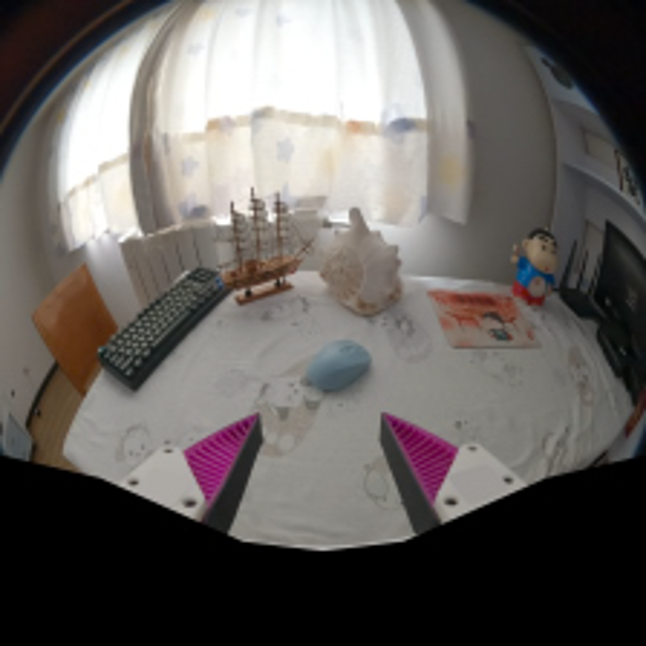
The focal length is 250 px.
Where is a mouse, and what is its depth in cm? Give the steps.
Position in the image: (338, 364)
Endpoints: (317, 385), (358, 345)
Size in the image = √((358 − 317)² + (385 − 345)²) = 57 px
Real size ≈ 8.3 cm
Depth = focal length × real size / size in the image = 250 × 8.3 / 57 = 36.4 cm
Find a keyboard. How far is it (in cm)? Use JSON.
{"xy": [136, 350], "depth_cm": 33.8}
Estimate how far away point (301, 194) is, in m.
0.726
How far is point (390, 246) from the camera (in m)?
0.431
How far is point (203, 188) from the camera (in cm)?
71.1
